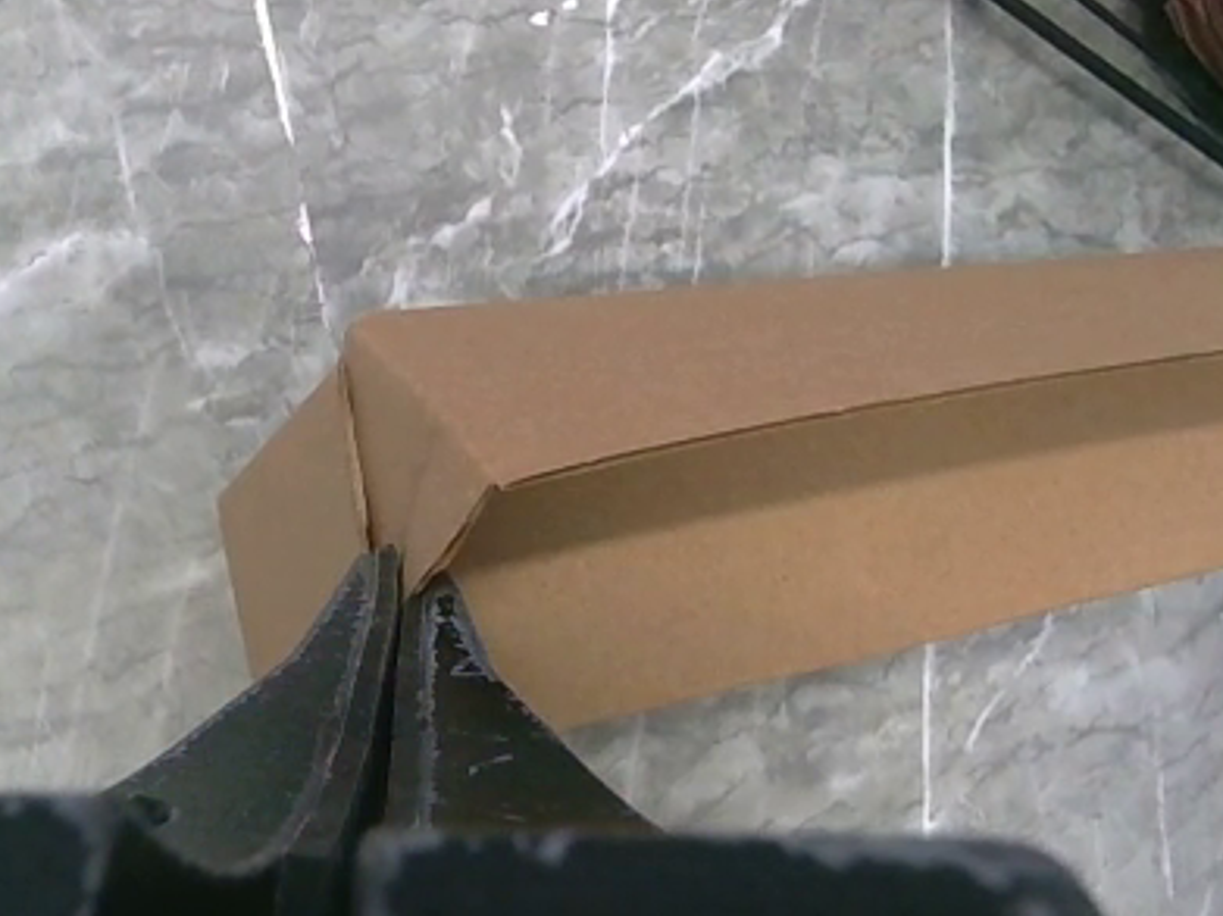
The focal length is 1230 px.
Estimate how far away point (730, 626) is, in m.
0.176
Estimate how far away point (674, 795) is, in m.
0.261
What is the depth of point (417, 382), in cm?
14.2
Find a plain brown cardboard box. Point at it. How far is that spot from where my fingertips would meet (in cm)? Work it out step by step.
Where the fingertips would meet: pixel (410, 594), depth ≈ 14.9 cm
Plain brown cardboard box: pixel (683, 495), depth ≈ 18.0 cm
Forward = object depth − fingertip depth = 18.0 − 14.9 = 3.1 cm
Right of the fingertips ≈ 3.9 cm
Down from the fingertips ≈ -1.1 cm
Distance = √(forward² + right² + down²) = √(3.1² + 3.9² + (-1.1)²) = 5.1 cm
